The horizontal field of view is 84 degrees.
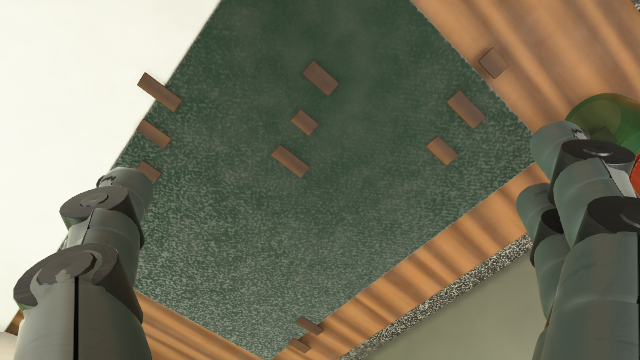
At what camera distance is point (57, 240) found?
538mm

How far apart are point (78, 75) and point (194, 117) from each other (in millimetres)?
136

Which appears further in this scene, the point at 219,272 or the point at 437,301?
the point at 437,301

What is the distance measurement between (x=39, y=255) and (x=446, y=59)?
2.111 ft

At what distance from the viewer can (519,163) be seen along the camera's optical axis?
1.473 ft

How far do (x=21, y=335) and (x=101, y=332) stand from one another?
1.7 cm

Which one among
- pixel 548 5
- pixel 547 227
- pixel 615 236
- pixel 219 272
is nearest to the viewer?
pixel 615 236

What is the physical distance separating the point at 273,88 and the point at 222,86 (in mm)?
59

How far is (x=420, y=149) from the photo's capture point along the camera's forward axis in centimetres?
44.4

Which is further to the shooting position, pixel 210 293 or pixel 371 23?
pixel 210 293

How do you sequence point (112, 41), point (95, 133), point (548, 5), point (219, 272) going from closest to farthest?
point (548, 5) → point (112, 41) → point (95, 133) → point (219, 272)

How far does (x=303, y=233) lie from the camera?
1.689 ft

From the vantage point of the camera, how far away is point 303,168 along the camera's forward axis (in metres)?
0.460

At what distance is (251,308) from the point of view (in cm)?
59.5

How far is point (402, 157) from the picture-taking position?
451mm

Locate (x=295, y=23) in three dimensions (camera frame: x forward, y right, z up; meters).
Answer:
(0.379, -0.026, 0.165)

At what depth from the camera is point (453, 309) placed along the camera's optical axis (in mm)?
1549

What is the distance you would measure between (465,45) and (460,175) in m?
0.158

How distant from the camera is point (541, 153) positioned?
0.359 ft

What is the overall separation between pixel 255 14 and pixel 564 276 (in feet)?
1.255

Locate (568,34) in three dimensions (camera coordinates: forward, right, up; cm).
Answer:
(38.2, 26.5, 15.5)

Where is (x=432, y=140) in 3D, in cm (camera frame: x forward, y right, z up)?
(43.5, 13.7, 4.8)

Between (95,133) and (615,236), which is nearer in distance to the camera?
(615,236)
